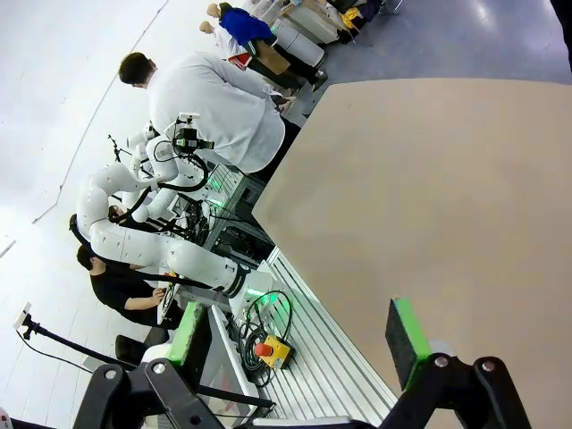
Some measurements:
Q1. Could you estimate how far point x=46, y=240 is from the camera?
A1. 3.39m

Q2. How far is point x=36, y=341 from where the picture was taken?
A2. 2.31m

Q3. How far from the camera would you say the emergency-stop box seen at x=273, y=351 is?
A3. 0.88m

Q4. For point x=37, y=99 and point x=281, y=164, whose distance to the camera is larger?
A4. point x=37, y=99

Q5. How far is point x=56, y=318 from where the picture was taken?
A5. 2.91m

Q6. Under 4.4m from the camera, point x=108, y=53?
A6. yes

